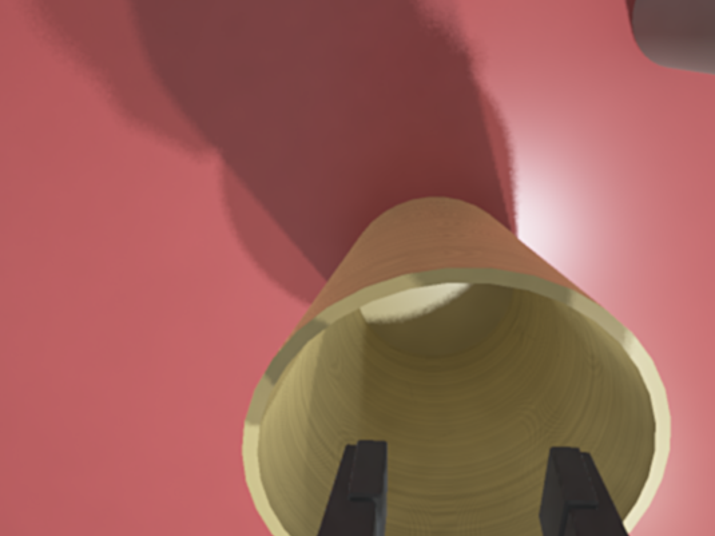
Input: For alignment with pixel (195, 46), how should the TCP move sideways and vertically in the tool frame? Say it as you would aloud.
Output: Eight centimetres left and seven centimetres up.
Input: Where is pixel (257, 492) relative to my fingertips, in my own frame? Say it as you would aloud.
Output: Four centimetres left, one centimetre down and one centimetre forward.
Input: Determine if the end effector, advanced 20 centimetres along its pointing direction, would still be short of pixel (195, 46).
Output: No.
